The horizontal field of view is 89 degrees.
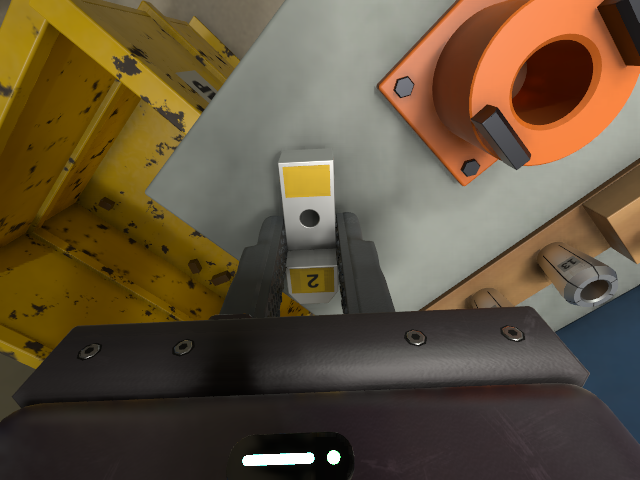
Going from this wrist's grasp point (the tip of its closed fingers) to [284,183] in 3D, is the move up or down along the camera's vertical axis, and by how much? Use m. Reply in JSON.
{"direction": "up", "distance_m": 0.020}

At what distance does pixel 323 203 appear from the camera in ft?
0.48

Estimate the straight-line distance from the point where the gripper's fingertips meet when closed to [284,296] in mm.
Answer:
612

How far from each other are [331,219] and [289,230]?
21 mm

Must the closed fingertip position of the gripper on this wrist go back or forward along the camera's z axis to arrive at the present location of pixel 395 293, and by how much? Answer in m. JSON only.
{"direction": "forward", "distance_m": 0.046}

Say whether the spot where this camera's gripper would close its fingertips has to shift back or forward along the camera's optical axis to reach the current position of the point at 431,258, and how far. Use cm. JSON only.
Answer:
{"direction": "forward", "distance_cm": 3.3}

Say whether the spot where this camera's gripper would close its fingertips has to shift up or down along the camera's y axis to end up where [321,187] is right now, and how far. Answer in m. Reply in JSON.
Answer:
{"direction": "up", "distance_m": 0.019}

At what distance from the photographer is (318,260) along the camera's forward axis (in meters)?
0.15

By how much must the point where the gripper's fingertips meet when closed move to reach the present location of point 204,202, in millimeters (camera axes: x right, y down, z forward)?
(-59, -16, 14)

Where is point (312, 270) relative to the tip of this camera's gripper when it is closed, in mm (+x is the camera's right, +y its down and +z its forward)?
(1, 18, -17)

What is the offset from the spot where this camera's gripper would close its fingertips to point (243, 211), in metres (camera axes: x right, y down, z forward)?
(-0.038, -0.012, 0.017)

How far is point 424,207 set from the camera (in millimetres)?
180

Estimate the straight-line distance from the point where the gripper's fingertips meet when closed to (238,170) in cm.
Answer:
5.0

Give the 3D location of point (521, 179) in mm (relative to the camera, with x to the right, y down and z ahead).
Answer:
(107, -32, 172)

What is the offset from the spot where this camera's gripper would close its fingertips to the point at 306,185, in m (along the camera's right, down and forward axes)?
(-0.002, -0.020, -0.022)

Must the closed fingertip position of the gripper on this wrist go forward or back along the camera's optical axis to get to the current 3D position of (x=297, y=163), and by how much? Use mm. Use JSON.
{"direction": "back", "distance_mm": 27}

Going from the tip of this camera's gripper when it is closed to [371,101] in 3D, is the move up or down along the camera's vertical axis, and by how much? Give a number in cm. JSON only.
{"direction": "up", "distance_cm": 6.1}

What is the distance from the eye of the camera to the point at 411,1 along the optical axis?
0.439 feet

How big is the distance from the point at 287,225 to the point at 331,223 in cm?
2.1

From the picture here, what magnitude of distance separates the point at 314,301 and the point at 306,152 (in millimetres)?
70
